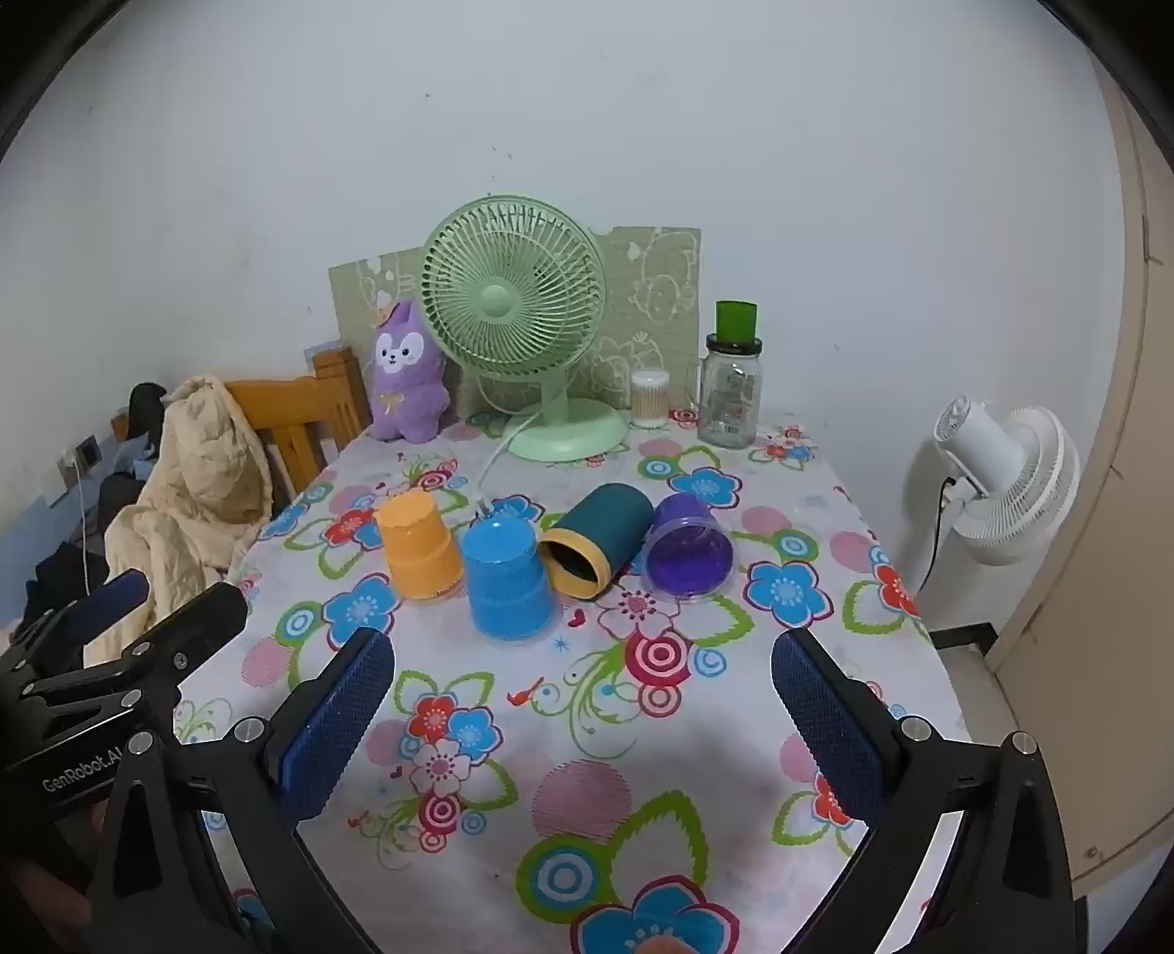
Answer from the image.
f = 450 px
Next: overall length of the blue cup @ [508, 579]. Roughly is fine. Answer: About 4 in.
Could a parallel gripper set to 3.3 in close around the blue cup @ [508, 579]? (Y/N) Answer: Y.
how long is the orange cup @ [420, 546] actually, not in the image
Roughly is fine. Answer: About 4 in.
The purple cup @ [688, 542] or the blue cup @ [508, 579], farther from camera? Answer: The purple cup is the farther one.
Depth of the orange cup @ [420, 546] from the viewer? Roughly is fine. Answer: Somewhere near 13 in.
